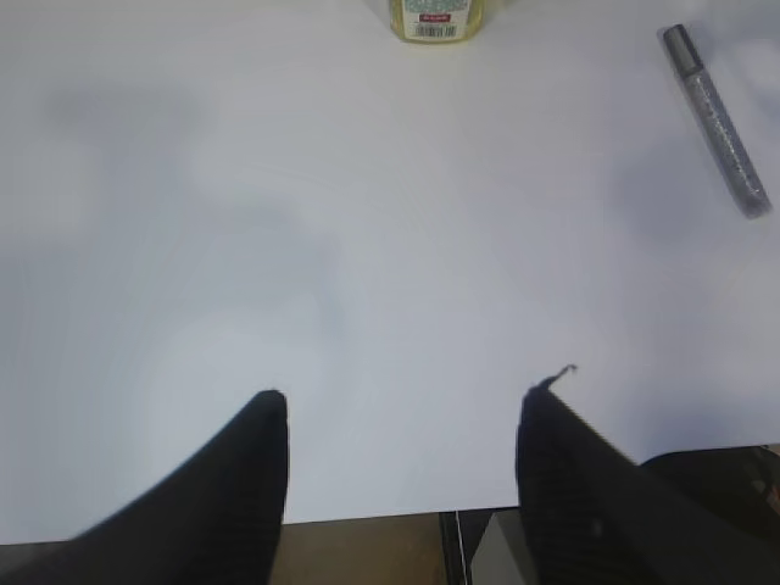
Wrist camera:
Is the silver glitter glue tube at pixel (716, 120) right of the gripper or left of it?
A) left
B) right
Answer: B)
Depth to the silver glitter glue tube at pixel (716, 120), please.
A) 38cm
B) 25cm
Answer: A)
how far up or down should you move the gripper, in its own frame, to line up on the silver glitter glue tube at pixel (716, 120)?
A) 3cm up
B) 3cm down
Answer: A)
